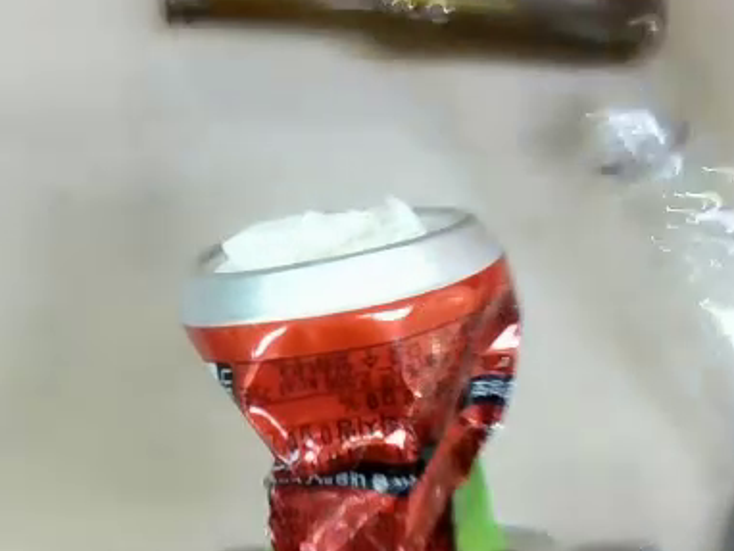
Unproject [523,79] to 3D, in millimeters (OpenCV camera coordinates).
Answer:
(72, -88, 301)

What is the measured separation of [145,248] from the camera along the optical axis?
0.850 ft

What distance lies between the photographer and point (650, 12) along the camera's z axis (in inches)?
10.17

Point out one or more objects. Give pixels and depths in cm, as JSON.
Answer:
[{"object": "crushed red can", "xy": [356, 400], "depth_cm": 10.1}]

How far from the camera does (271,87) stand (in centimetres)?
26.9

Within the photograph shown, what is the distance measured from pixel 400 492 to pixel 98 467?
0.198m

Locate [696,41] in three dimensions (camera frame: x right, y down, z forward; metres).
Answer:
(0.179, -0.126, 0.332)

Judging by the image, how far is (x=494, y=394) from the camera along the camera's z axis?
0.366 ft

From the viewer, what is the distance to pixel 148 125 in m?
0.256

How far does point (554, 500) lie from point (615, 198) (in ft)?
0.489

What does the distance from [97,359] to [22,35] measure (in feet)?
0.436

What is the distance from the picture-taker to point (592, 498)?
33.4cm

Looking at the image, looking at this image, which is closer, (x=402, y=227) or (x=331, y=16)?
(x=402, y=227)

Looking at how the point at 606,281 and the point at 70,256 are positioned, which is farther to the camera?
the point at 606,281

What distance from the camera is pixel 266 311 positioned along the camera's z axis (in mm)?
99

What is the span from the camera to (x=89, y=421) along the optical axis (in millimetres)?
257

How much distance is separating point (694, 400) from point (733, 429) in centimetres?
4.2

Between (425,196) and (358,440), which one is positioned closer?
(358,440)
